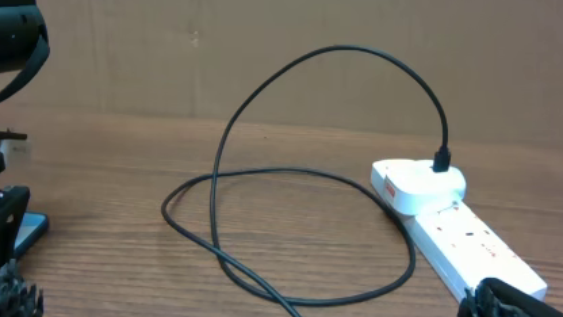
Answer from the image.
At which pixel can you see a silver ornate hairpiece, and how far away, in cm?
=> silver ornate hairpiece not found
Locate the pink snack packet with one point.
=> not in frame
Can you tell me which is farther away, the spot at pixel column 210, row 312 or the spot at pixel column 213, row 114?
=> spot at pixel column 213, row 114
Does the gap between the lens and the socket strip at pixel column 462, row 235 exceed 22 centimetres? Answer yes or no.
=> yes
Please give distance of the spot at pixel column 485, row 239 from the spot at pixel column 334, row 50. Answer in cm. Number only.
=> 30.5
